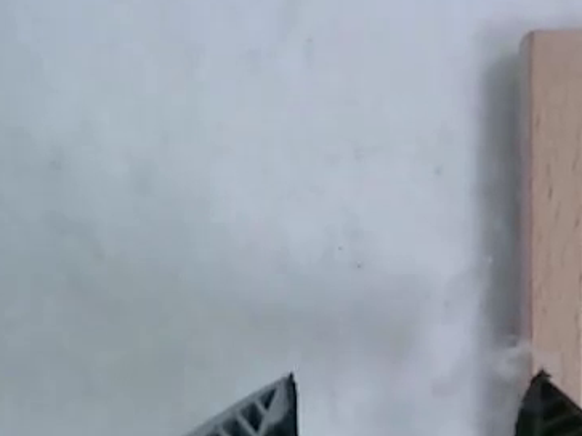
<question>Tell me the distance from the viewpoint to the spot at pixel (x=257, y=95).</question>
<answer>14.6 cm</answer>
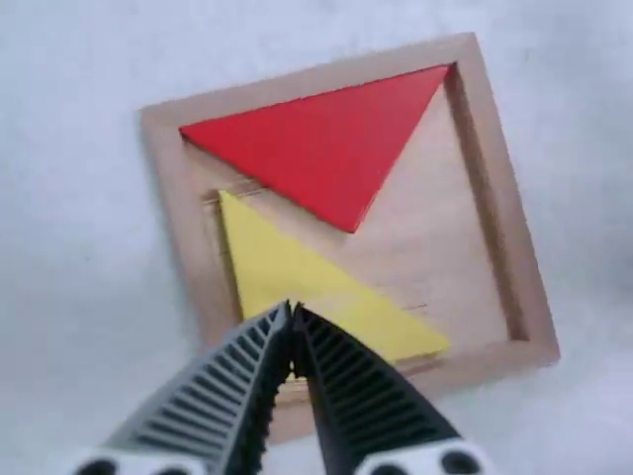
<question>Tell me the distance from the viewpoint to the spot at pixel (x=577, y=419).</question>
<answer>16.4 cm</answer>
